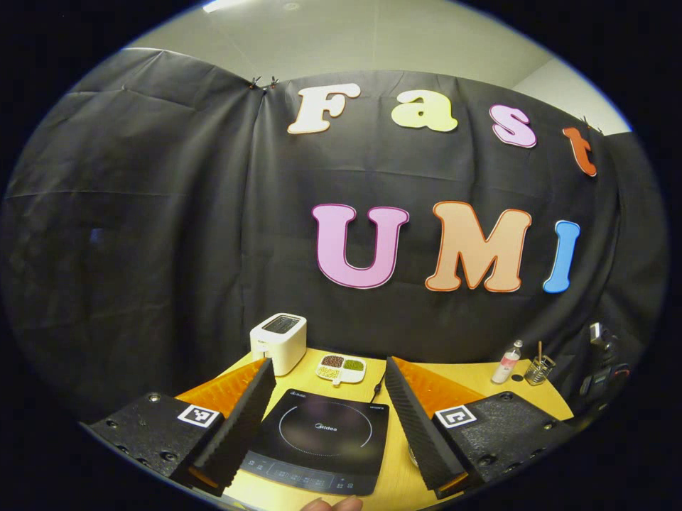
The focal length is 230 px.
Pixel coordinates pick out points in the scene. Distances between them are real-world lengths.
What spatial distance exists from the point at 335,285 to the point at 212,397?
64.0 cm

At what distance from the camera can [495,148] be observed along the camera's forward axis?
0.533 metres

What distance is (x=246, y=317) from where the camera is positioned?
0.805 m

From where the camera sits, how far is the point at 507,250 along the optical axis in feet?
1.850

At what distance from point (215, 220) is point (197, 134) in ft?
1.161

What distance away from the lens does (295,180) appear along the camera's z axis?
27.60 inches

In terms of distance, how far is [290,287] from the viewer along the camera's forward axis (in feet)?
2.450

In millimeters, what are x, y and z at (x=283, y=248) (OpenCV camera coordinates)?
(-192, -29, 735)

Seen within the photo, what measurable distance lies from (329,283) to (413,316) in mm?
293

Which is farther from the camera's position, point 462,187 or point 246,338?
point 246,338

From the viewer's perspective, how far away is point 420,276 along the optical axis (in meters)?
0.647

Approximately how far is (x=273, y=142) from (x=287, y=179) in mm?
189

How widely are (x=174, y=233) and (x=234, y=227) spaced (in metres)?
0.239

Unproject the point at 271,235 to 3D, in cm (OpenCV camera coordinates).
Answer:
(-23.7, -7.6, 74.1)

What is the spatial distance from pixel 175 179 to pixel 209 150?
6.89 inches

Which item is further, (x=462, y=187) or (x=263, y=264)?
(x=263, y=264)

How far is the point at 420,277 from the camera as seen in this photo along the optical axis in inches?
25.51

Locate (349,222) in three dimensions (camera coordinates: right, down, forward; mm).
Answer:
(25, -114, 679)

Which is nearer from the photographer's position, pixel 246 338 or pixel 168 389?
pixel 168 389

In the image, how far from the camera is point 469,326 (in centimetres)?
62.7

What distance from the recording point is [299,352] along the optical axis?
2.125ft
